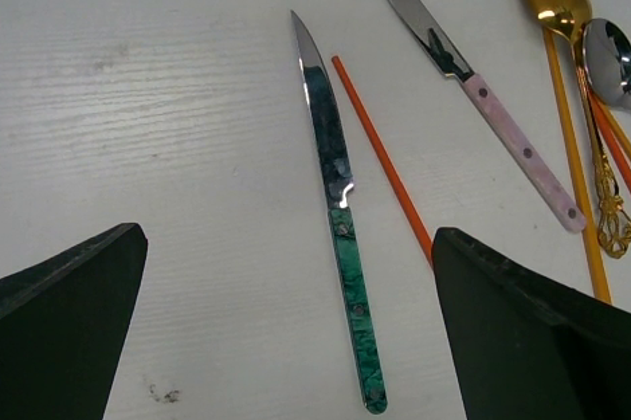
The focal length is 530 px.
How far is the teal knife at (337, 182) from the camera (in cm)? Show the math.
True size ≈ 22.1 cm
Edges: (309, 32), (380, 413)
Size in pixels = sqrt((380 - 309)^2 + (413 - 32)^2) = 388 px
Distance from the camera = focal length * true size / size in pixels = 530 * 22.1 / 388 = 30.2 cm
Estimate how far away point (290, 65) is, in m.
0.310
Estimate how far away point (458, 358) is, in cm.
12.8
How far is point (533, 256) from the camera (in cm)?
31.7
